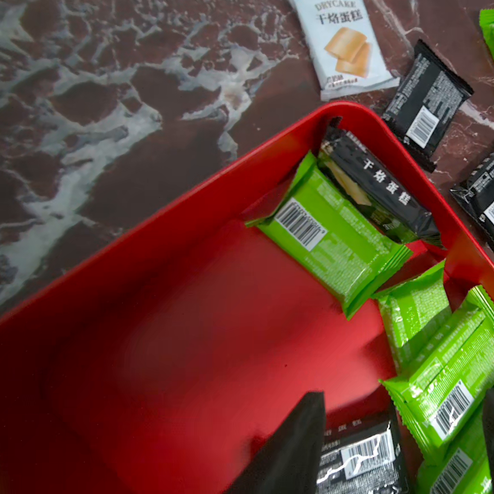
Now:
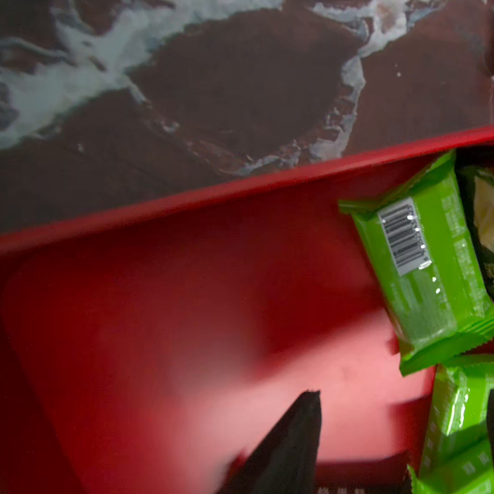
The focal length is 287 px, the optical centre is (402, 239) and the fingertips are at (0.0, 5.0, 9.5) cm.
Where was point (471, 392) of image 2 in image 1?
[404, 308]
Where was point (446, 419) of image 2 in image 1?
[395, 336]
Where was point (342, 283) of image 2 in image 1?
[279, 278]
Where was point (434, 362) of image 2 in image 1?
[365, 300]
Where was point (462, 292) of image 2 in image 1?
[363, 242]
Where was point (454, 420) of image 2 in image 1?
[402, 334]
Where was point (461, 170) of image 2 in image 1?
[319, 164]
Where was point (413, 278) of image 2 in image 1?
[320, 249]
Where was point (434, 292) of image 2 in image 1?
[340, 251]
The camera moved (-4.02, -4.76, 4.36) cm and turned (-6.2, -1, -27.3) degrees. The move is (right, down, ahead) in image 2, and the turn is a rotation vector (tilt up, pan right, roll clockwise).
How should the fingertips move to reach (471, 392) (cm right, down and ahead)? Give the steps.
Match in image 1: (404, 308)
Lens distortion: small
Corrected for the turn = (404, 308) rotated by (6.2, 1, 27.3) degrees = (385, 272)
Parallax in y = 272 − 392 = -120 px
Pixels from centre = 272 − 239 = 33 px
Depth = (focal length × move down − pixels from centre × move ahead) ÷ parallax = (287 × (-4.76) − 33 × 4.36) ÷ (-120) = (-1366.12 − 143.88) ÷ (-120) = -1510 ÷ (-120) = 12.6 cm
Right of the camera ≈ 3.0 cm
Down from the camera ≈ 6.3 cm
From the fingertips = (right, down, depth) − fingertips = (3.0, 6.3, 12.6) − (0.0, 5.0, 9.5) = (3.0, 1.3, 3.1) cm
Between the fingers? no
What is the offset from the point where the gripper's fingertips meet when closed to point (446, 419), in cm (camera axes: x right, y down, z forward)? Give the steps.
Match in image 1: (395, 336)
Lens distortion: small
Corrected for the turn = (395, 336) rotated by (6.2, 1, 27.3) degrees = (365, 291)
Parallax in y = 291 − 419 = -128 px
Pixels from centre = 291 − 239 = 52 px
Depth = (focal length × move down − pixels from centre × move ahead) ÷ parallax = (287 × (-4.76) − 52 × 4.36) ÷ (-128) = (-1366.12 − 226.72) ÷ (-128) = -1592.84 ÷ (-128) = 12.4 cm
Right of the camera ≈ 1.9 cm
Down from the camera ≈ 7.2 cm
From the fingertips = (right, down, depth) − fingertips = (1.9, 7.2, 12.4) − (0.0, 5.0, 9.5) = (1.9, 2.2, 2.9) cm
Between the fingers? no
